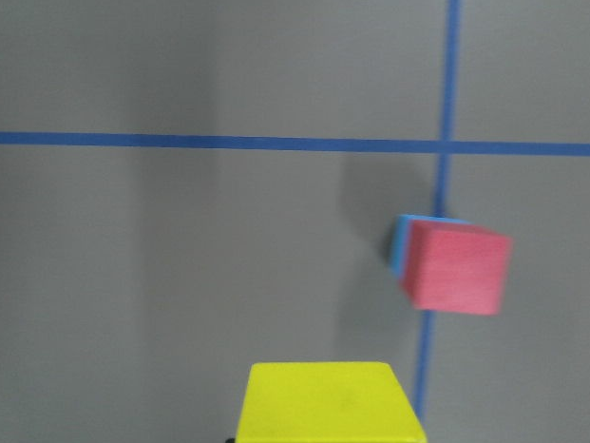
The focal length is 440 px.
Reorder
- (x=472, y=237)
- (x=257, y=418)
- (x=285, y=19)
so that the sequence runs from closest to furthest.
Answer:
(x=257, y=418) → (x=472, y=237) → (x=285, y=19)

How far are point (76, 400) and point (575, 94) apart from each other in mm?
475

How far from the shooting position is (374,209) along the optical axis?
35.0 centimetres

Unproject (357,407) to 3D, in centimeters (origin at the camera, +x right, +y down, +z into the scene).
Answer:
(1.9, 5.6, 13.4)

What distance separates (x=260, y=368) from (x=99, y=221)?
0.254m

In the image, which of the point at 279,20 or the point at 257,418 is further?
the point at 279,20

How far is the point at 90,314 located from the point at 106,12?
23.8 centimetres

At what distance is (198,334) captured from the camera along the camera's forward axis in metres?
0.367

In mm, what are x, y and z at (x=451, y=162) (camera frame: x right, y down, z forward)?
(122, -46, 343)

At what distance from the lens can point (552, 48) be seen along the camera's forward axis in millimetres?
329

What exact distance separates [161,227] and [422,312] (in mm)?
223

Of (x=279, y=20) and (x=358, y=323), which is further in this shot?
(x=358, y=323)

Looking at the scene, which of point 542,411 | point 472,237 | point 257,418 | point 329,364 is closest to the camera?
point 257,418

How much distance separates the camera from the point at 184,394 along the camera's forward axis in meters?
0.376

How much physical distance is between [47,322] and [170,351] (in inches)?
4.16

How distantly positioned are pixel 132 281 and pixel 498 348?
0.307 m

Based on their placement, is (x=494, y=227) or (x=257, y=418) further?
(x=494, y=227)

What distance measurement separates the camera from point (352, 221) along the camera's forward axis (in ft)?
1.152

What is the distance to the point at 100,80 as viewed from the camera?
1.101ft

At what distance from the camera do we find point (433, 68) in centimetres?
33.2

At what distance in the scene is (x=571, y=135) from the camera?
33.9 centimetres

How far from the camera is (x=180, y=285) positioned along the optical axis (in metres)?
0.361

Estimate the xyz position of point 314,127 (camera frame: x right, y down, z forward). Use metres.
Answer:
(0.015, -0.072, 0.340)
